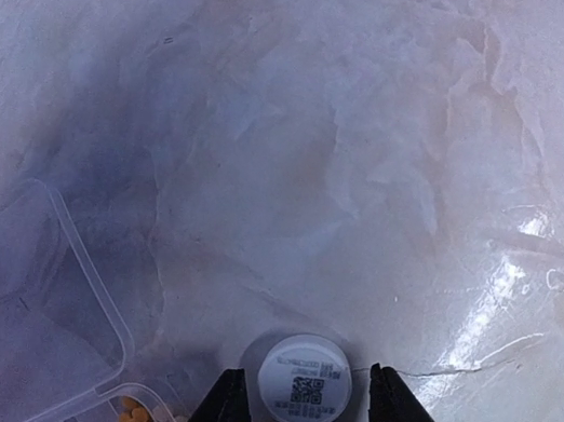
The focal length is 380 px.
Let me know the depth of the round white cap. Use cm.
Roughly 10.0 cm
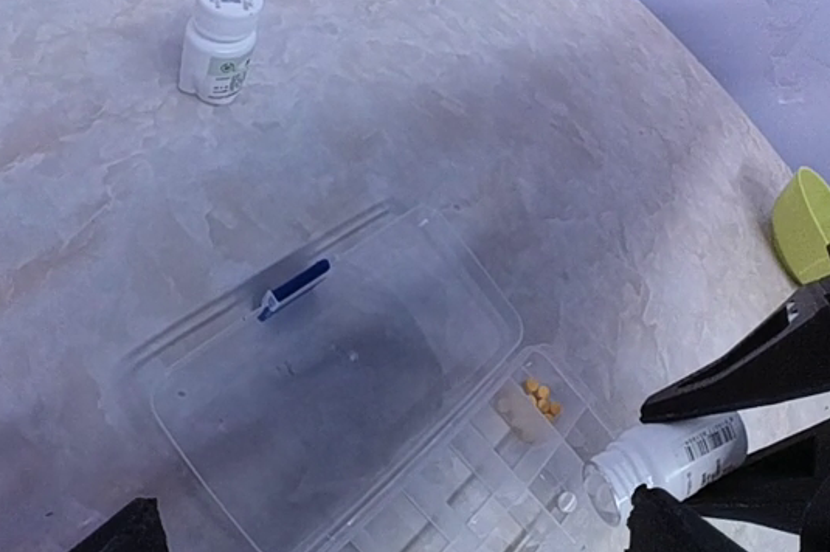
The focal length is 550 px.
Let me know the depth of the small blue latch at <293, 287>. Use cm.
Roughly 18.4 cm
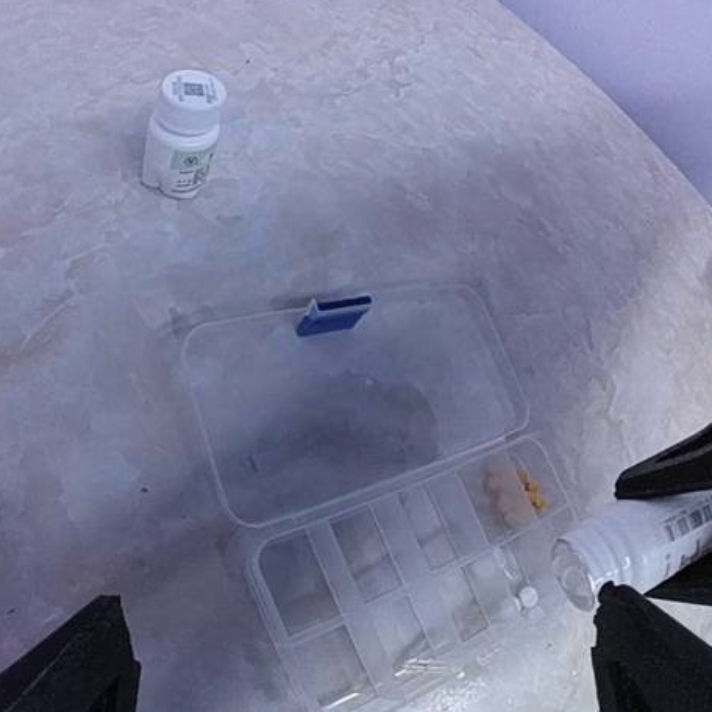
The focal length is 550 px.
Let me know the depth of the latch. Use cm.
Roughly 20.8 cm
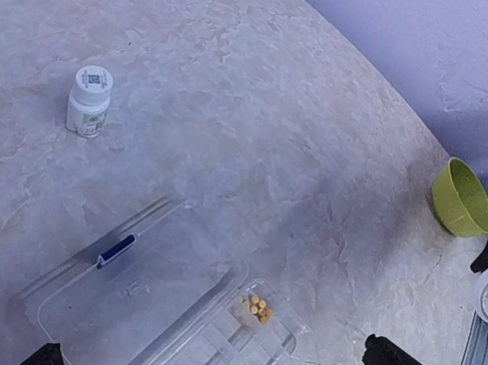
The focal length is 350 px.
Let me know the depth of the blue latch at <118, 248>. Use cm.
Roughly 20.0 cm
